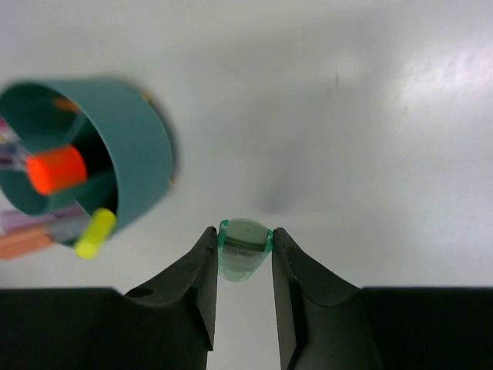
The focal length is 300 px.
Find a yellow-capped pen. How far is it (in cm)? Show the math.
Location: (103, 221)
Endpoints: (81, 258), (109, 210)
Apparent size = √((109 - 81)² + (258 - 210)²) = 56 px
True size ≈ 4.0 cm
Depth = focal length · true size / apparent size = 300 · 4.0 / 56 = 21.4 cm
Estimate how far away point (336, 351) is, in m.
0.05
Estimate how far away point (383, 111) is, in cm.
24.0
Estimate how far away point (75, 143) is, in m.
0.23
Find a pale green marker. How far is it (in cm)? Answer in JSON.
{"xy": [243, 239], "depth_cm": 14.2}
